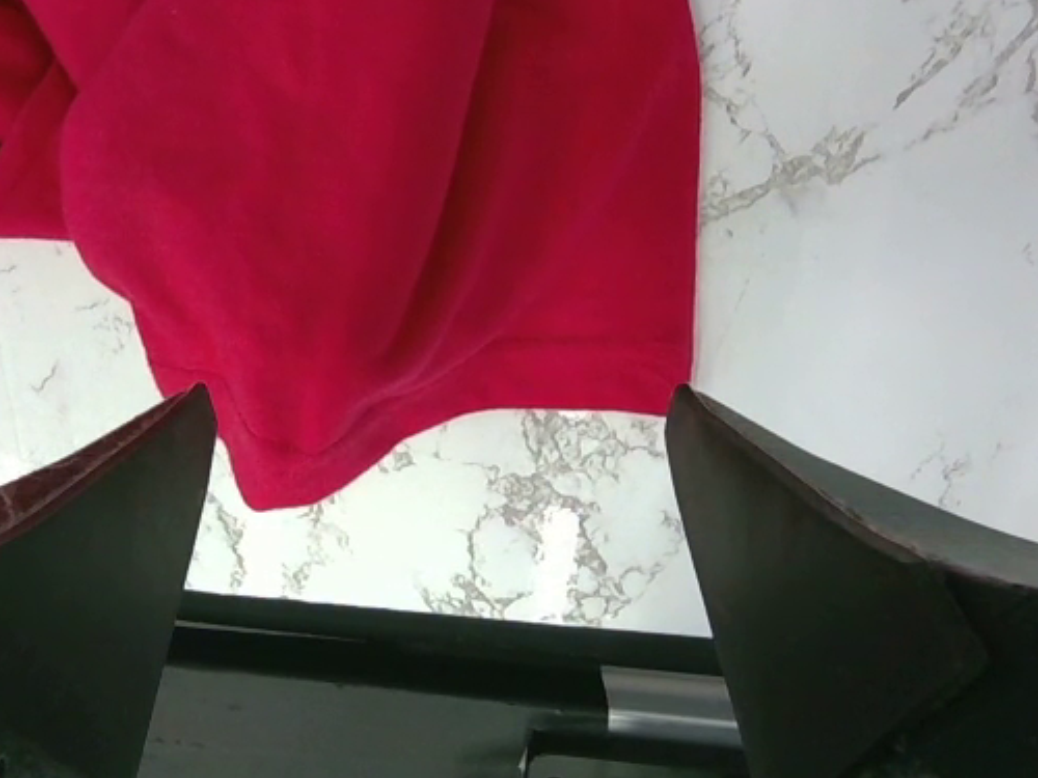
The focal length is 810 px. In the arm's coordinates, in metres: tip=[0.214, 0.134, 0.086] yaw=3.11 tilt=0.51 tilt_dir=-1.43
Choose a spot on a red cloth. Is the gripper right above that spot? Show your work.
Red cloth: at (337, 69)
Spot straight below the gripper: (452, 333)
Gap right in the picture: about -0.024 m
Gap up in the picture: about 0.057 m
Picture right, in the arm's axes = (cos(yaw), sin(yaw)) = (cos(3.11), sin(3.11)) = (-1.000, 0.032)
Picture up, in the arm's axes = (-sin(yaw), cos(yaw)) = (-0.032, -1.000)
Move = gap right * picture right + gap up * picture up = -0.024 * (-1.000, 0.032) + 0.057 * (-0.032, -1.000) = (0.022, -0.058) m
Target = tip + move = (0.214, 0.134) + (0.022, -0.058) = (0.236, 0.076) m
Distance to move = sqrt(0.022^2 + (-0.058)^2) = 0.062 m
Lined up (within 0.02 m)? 0.062 >= 0.02, so no
